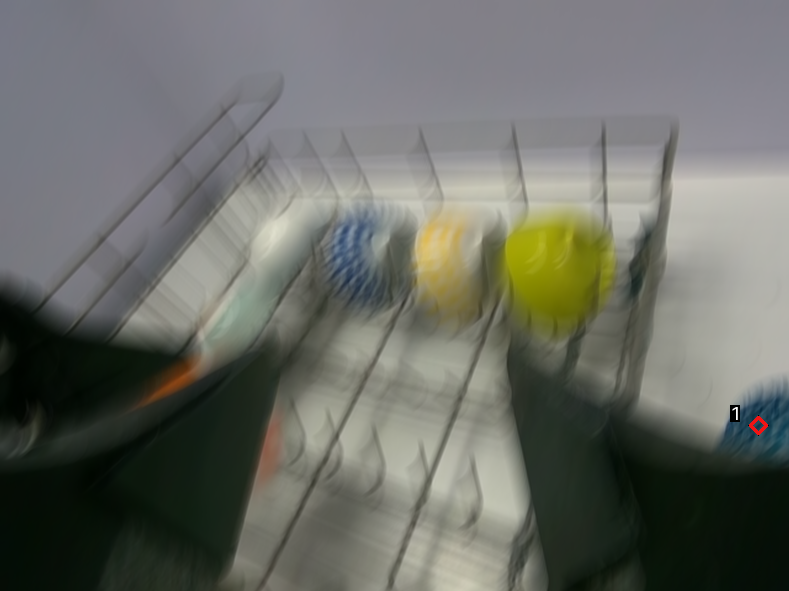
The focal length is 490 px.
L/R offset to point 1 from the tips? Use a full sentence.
For the fingers to line up with point 1, the hand should shift 27.2 cm right.
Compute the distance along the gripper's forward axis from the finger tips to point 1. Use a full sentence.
Projected onto the approach axis, the distance from the fingertips to point 1 comes to 7.7 cm.
